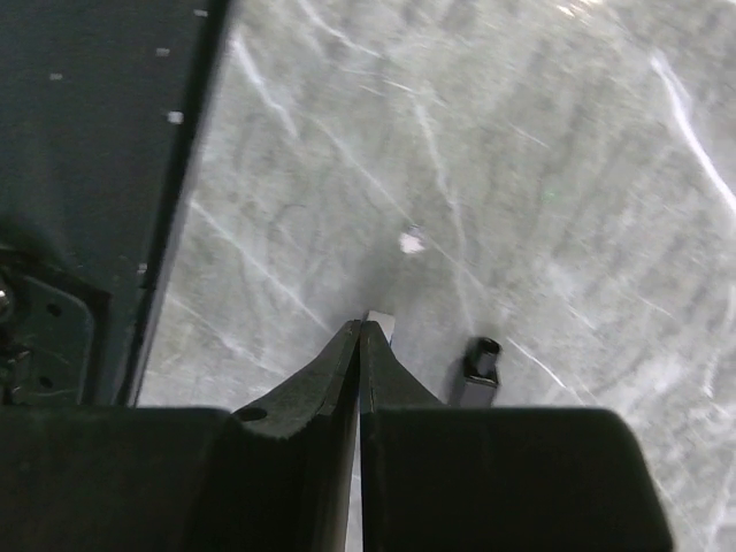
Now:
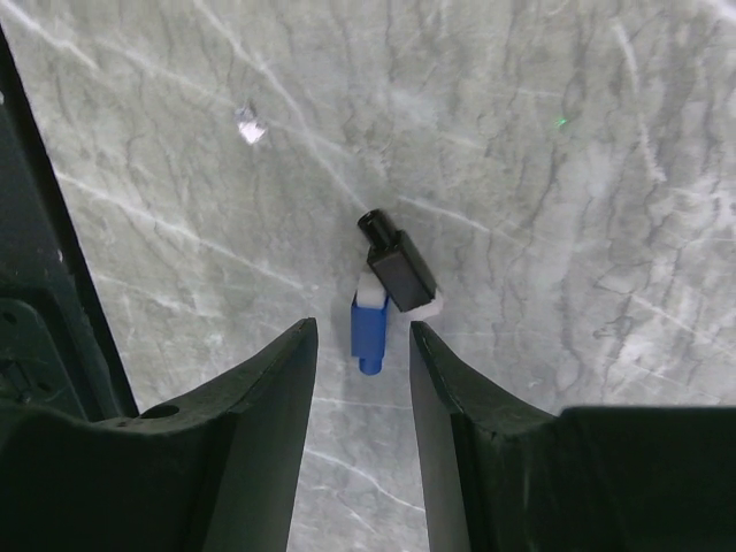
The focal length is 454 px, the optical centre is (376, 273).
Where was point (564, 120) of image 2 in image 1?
[664, 331]
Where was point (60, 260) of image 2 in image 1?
[139, 272]
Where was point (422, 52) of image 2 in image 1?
[588, 246]
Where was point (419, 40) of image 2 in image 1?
[591, 238]
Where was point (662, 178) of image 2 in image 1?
[709, 394]
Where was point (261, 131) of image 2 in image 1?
[420, 247]
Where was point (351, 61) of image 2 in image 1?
[530, 229]
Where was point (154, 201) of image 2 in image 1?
[278, 261]
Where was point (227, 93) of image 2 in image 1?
[408, 208]
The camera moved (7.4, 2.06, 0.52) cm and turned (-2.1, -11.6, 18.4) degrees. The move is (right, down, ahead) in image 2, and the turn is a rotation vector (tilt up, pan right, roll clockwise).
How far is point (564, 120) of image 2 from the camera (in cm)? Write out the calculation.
In image 1: (664, 331)
Lens distortion: small
Corrected for the turn = (664, 331) rotated by (2.1, 11.6, -18.4) degrees = (814, 197)
Parallax in x = 814 - 564 = 250 px
Pixels from centre = 814 - 376 = 438 px
Depth = (focal length · move right - pixels from centre · move ahead) / parallax = (454 · 7.4 - 438 · 0.52) / 250 = (3359.6 - 227.76) / 250 = 3131.84 / 250 = 12.5 cm
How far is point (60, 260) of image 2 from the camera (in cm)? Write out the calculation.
In image 1: (139, 272)
Lens distortion: small
Corrected for the turn = (139, 272) rotated by (2.1, 11.6, -18.4) degrees = (253, 311)
Parallax in x = 253 - 60 = 193 px
Pixels from centre = 253 - 376 = -123 px
Depth = (focal length · move right - pixels from centre · move ahead) / parallax = (454 · 7.4 - (-123) · 0.52) / 193 = (3359.6 - (-63.96)) / 193 = 3423.56 / 193 = 17.7 cm
